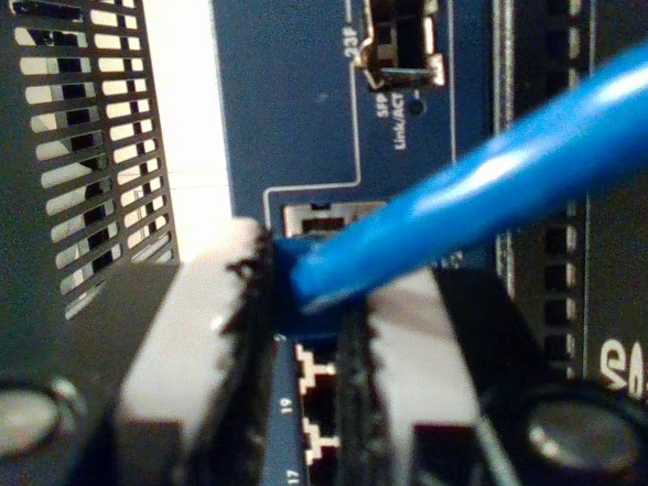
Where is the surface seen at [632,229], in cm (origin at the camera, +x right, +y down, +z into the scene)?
(4.7, -0.2, 10.3)

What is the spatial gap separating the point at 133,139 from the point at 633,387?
17.08 inches

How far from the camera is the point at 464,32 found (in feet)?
0.36

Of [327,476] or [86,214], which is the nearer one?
[327,476]

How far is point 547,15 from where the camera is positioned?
0.10 metres

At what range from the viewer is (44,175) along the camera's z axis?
361 millimetres

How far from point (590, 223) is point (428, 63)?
36 millimetres

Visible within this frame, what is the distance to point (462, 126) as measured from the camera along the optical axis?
11.2cm

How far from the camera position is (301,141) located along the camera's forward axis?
0.377 feet

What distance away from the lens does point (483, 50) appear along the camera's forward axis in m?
0.11

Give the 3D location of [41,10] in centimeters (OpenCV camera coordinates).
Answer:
(-16.1, -13.2, 38.4)

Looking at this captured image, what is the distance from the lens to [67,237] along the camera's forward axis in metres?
0.38

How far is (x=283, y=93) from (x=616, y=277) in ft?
0.20

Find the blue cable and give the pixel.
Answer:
[484,204]

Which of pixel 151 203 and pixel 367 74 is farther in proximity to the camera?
pixel 151 203

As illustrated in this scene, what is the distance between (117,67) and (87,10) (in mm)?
68

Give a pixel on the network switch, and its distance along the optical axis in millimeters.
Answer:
[284,98], 113 millimeters

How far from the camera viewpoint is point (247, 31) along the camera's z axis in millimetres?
111

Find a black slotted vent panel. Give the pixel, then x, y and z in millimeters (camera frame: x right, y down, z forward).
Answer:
[88, 142], at (-145, -62, 416)

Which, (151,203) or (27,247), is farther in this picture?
(151,203)
